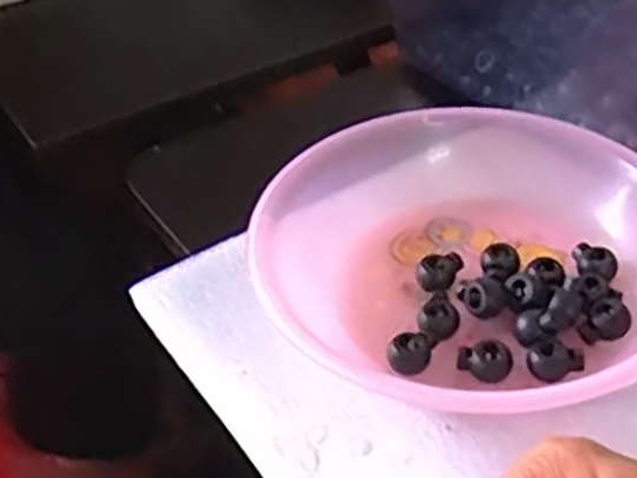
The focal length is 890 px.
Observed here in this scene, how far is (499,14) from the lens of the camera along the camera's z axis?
21.99 inches

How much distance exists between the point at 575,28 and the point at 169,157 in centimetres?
25.0

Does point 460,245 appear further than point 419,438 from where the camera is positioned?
Yes

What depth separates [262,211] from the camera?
40.4 centimetres

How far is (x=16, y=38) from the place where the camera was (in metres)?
0.718

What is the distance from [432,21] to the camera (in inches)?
22.20

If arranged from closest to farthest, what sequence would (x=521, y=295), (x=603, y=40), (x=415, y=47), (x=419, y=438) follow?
(x=419, y=438) → (x=521, y=295) → (x=603, y=40) → (x=415, y=47)

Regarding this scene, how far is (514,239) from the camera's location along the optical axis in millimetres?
429

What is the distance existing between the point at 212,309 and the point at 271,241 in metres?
0.042

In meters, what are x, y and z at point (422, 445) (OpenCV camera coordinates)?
(0.040, 0.080, 0.342)

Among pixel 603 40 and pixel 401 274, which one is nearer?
pixel 401 274

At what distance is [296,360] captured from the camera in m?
0.376

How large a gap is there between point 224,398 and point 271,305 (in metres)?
0.044

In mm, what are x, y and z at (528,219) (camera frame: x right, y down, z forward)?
(102, -9, 429)

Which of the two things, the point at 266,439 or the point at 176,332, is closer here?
the point at 266,439

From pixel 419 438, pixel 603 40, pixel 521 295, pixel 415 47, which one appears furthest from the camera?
pixel 415 47

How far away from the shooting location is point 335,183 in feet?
1.430

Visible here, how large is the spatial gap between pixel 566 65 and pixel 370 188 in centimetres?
13.6

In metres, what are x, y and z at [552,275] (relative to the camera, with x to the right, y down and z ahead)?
(0.103, 0.016, 0.389)

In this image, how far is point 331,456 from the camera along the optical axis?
0.348 metres

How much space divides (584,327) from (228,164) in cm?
27.2

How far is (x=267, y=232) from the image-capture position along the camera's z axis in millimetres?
399

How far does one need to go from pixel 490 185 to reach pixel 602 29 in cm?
13.9
